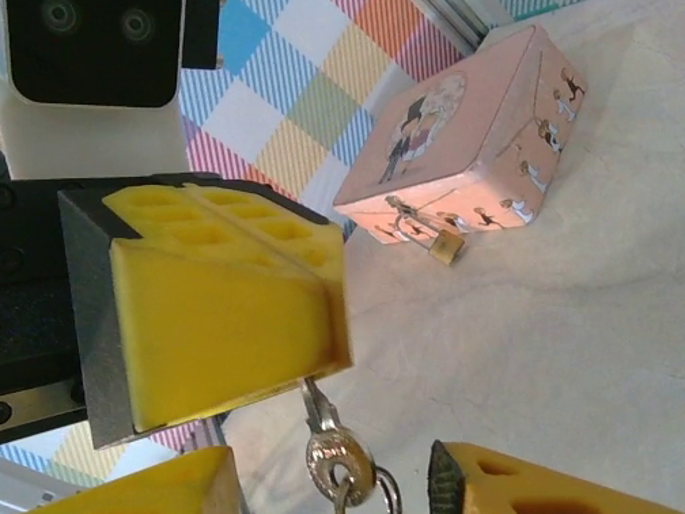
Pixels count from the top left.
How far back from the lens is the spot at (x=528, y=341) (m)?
around 0.42 metres
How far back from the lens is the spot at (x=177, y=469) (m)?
around 0.08 metres
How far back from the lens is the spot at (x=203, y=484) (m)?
around 0.07 metres
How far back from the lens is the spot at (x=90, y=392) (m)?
around 0.11 metres
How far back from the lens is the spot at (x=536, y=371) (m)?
around 0.39 metres
